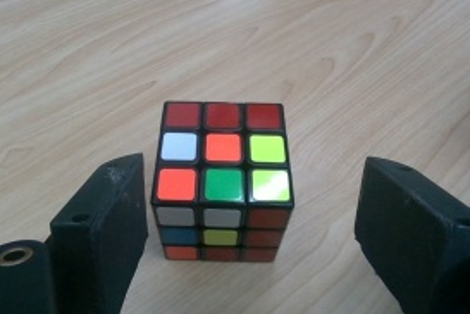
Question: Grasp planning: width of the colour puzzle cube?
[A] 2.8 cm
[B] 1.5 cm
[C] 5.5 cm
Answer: C

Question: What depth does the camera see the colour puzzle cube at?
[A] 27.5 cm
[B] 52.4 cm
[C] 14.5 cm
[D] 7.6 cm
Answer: C

